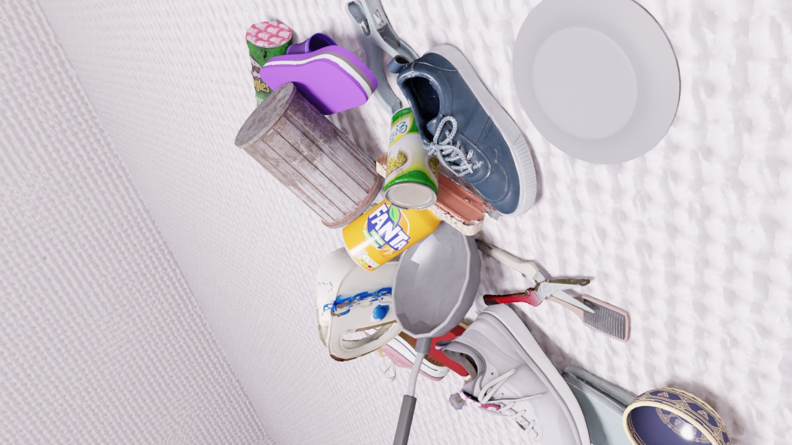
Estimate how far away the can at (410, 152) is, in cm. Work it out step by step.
Edge pixels: (409, 107), (400, 208)
Actual size across the view ≈ 12.9 cm
Size in pixels = sqrt((409 - 400)^2 + (208 - 107)^2) = 101 px
Focal length ≈ 570 px
Distance = focal length * actual size / size in pixels = 570 * 12.9 / 101 = 72.8 cm
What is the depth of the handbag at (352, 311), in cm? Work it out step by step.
Edge pixels: (341, 247), (341, 361)
Actual size across the view ≈ 18.9 cm
Size in pixels = 361 - 247 = 114 px
Distance = focal length * actual size / size in pixels = 570 * 18.9 / 114 = 94.5 cm
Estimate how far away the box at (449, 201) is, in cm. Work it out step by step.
Edge pixels: (380, 153), (482, 227)
Actual size across the view ≈ 17.0 cm
Size in pixels = sqrt((482 - 380)^2 + (227 - 153)^2) = 126 px
Distance = focal length * actual size / size in pixels = 570 * 17.0 / 126 = 76.9 cm
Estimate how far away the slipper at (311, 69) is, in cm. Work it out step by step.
Edge pixels: (287, 49), (365, 103)
Actual size across the view ≈ 13.5 cm
Size in pixels = sqrt((365 - 287)^2 + (103 - 49)^2) = 95 px
Distance = focal length * actual size / size in pixels = 570 * 13.5 / 95 = 81.0 cm
